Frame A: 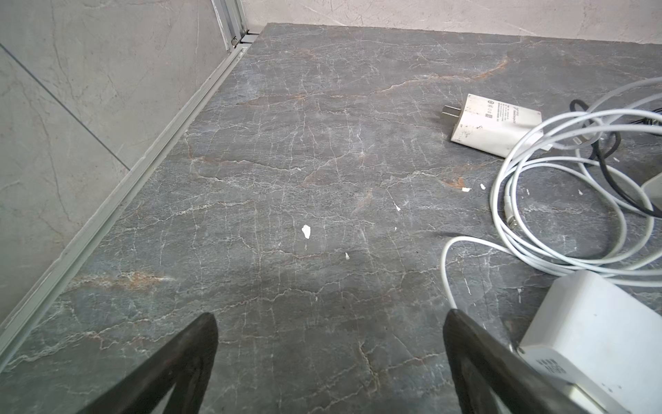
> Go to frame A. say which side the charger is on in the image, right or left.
right
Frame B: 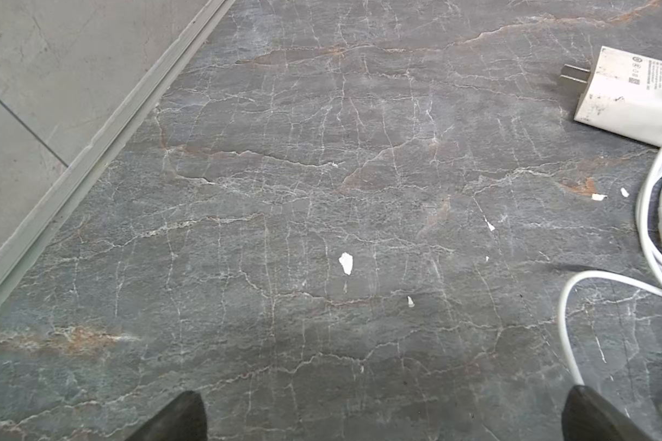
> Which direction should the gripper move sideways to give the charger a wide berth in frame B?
left
